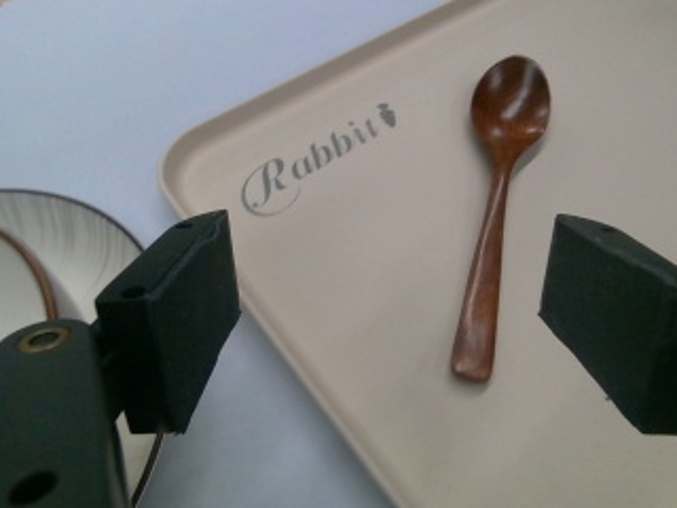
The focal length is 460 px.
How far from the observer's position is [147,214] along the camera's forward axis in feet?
0.757

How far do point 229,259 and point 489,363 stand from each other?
4.60 inches

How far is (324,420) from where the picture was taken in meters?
0.173

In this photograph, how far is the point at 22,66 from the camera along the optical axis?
11.86 inches

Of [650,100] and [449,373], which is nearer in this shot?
[449,373]

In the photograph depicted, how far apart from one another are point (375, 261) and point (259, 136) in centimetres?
10.2

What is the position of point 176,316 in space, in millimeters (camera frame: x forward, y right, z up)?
(81, -28, -11)

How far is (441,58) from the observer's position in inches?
11.19

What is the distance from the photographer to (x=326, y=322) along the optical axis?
192mm

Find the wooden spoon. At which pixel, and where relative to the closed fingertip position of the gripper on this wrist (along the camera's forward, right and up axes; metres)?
[498, 212], offset (0.103, 0.065, 0.015)

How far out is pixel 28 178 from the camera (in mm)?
247

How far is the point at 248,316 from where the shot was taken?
198 millimetres

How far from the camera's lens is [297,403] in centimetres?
17.7

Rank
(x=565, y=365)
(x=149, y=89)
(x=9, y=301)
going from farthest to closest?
1. (x=149, y=89)
2. (x=565, y=365)
3. (x=9, y=301)

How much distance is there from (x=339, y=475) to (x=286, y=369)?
0.044 m

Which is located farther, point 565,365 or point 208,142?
point 208,142

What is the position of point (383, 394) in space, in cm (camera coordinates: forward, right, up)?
(17.5, 1.8, -5.4)
